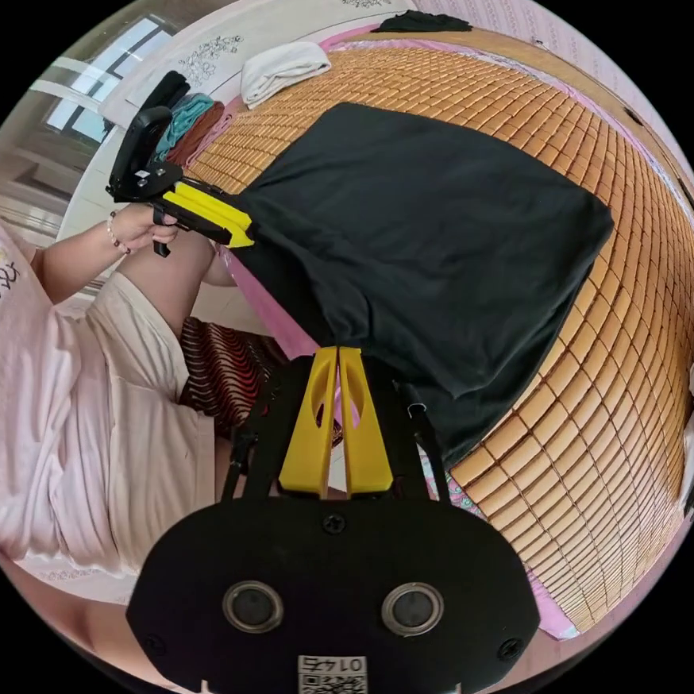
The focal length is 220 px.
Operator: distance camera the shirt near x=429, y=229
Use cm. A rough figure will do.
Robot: That's 19cm.
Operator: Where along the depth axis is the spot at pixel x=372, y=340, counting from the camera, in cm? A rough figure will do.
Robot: Roughly 20cm.
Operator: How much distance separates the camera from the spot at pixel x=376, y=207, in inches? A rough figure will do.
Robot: I'd say 8in.
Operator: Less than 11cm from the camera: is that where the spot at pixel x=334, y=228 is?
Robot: No
